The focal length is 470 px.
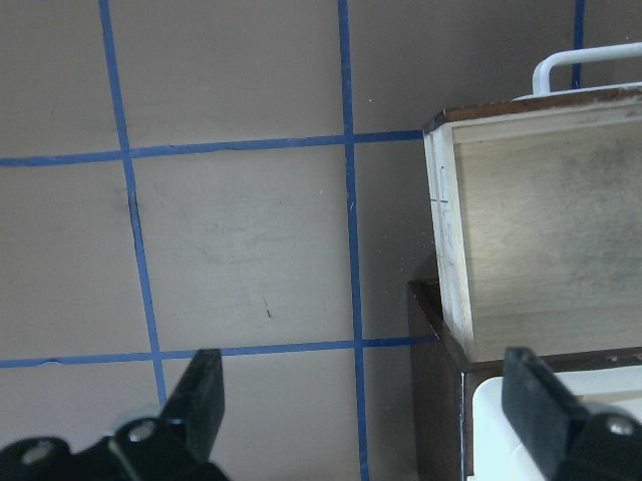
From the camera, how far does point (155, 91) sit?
0.490m

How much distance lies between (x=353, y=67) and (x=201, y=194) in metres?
0.212

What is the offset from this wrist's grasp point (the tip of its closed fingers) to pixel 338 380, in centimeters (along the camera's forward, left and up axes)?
(39.9, 0.0, -12.9)

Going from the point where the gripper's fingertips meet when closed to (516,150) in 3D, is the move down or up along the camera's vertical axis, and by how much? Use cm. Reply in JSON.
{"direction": "up", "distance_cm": 11.4}

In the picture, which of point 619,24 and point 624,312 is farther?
point 619,24

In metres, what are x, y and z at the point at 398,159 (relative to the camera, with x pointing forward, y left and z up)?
(0.506, -0.075, 0.086)

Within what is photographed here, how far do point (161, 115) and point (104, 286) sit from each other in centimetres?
20.3

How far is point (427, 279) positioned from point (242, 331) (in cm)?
22.2

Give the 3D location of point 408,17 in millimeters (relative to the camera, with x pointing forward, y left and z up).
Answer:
(477, -81, 226)

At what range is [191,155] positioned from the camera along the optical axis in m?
0.504

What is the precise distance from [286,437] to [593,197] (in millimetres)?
430

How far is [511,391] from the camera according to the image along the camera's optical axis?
0.136 m

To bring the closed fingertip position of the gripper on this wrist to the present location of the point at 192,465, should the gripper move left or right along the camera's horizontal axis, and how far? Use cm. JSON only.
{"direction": "left", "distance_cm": 3.5}

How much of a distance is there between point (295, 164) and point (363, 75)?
117 millimetres

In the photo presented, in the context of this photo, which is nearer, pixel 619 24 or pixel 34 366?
pixel 619 24

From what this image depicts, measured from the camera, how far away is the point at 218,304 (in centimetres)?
53.9

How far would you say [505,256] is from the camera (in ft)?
1.326

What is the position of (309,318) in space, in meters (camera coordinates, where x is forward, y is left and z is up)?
(0.543, 0.023, -0.091)

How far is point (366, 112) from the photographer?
1.627 ft

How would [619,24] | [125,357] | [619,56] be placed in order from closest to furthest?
[619,56] → [619,24] → [125,357]

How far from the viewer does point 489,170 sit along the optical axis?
1.307ft

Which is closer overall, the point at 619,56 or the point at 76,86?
the point at 619,56

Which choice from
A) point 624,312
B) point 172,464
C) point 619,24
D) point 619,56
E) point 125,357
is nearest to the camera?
point 172,464

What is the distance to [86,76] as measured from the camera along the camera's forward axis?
19.16 inches

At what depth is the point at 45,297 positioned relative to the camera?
53.6cm

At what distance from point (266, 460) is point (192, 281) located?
9.64 inches

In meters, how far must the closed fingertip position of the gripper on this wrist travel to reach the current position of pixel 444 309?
0.266
